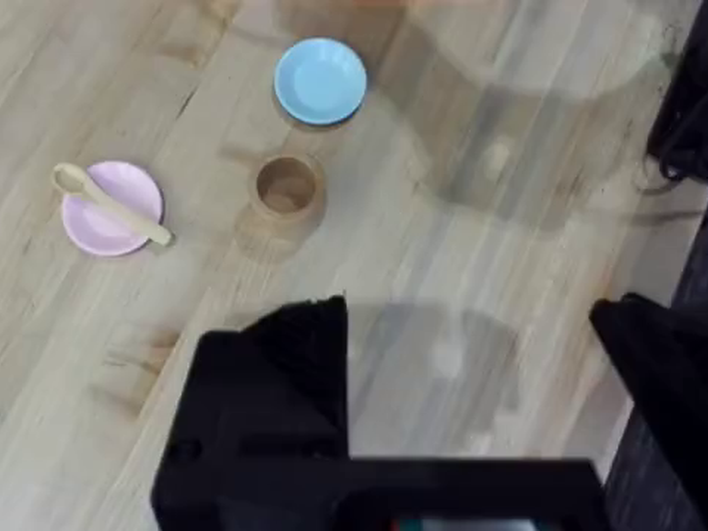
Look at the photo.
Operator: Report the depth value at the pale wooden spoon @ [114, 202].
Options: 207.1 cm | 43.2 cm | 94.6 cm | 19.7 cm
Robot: 43.2 cm
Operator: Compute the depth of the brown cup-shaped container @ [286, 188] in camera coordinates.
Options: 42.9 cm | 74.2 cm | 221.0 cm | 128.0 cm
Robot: 42.9 cm
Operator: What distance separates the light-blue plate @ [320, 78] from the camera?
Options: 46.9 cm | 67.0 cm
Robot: 46.9 cm
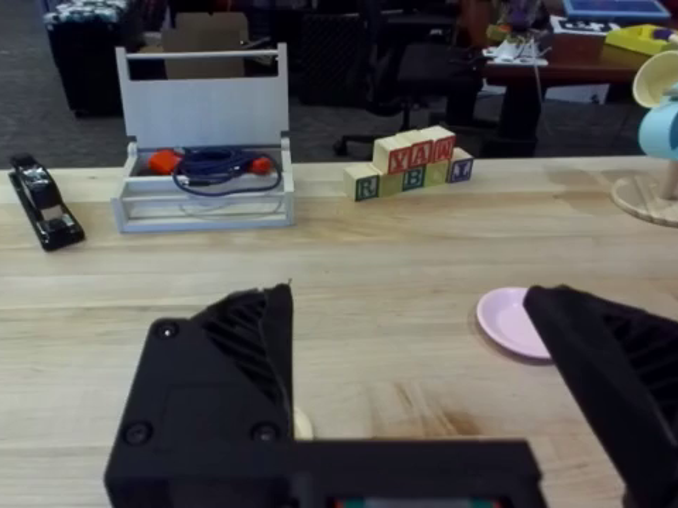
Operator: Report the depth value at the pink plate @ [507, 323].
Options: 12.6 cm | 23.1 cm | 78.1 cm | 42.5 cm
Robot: 42.5 cm
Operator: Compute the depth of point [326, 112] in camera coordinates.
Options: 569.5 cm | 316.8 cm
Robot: 316.8 cm
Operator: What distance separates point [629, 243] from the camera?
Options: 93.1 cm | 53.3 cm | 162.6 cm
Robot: 53.3 cm
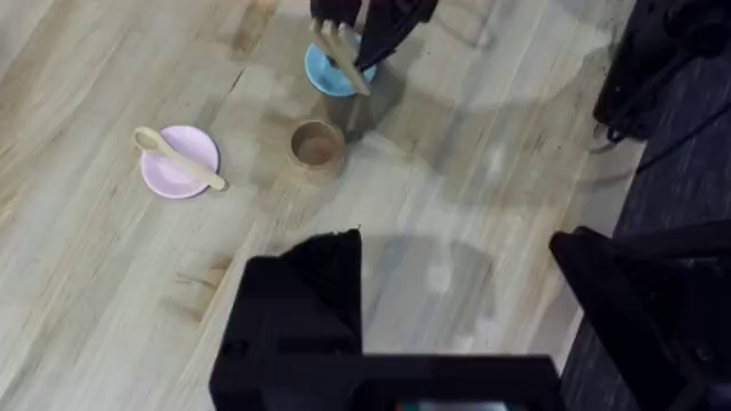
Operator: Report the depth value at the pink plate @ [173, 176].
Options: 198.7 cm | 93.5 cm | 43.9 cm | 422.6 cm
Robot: 43.9 cm
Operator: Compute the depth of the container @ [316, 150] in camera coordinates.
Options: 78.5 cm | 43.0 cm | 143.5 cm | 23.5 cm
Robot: 43.0 cm
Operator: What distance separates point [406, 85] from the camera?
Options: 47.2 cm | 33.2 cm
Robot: 47.2 cm
